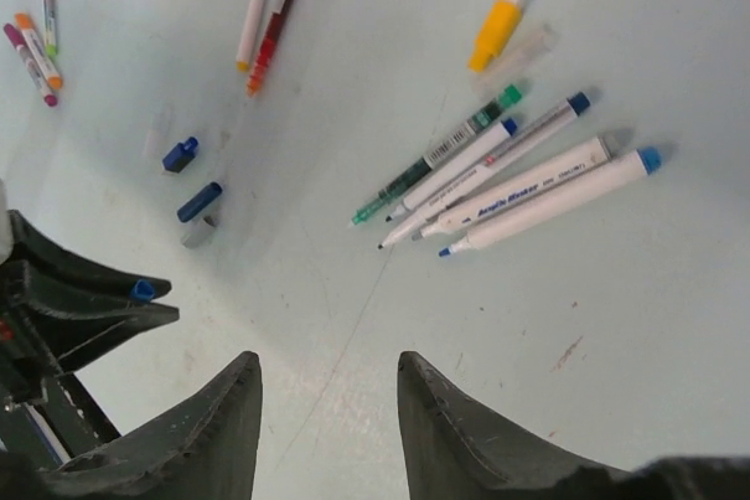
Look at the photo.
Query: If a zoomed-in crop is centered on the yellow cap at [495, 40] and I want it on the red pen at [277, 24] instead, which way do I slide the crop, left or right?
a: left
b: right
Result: a: left
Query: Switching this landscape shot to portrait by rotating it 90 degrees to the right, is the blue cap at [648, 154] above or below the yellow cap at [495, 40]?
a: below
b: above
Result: a: below
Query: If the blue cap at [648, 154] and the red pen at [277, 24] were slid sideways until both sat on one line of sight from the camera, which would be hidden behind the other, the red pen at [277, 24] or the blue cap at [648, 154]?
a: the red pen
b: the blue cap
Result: a: the red pen
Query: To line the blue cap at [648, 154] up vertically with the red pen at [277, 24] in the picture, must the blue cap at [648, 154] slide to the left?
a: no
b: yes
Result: b: yes
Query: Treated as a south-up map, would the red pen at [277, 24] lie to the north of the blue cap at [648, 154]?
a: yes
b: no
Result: b: no
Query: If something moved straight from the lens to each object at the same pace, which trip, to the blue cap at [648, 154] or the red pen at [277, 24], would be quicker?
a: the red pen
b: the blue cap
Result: b: the blue cap
